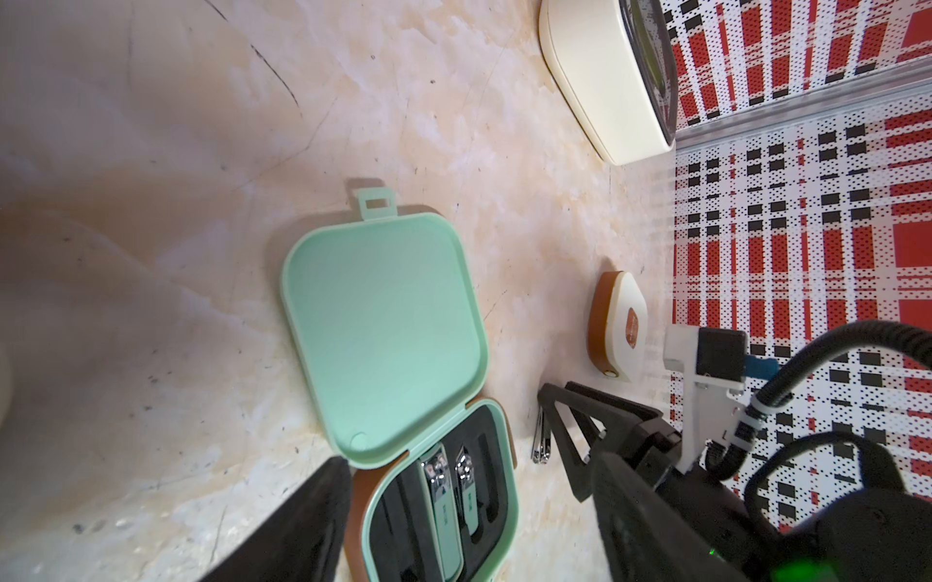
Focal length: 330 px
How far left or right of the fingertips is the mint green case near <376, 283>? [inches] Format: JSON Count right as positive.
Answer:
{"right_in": -1.8}
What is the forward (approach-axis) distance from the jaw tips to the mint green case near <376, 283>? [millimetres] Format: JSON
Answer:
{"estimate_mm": 86}
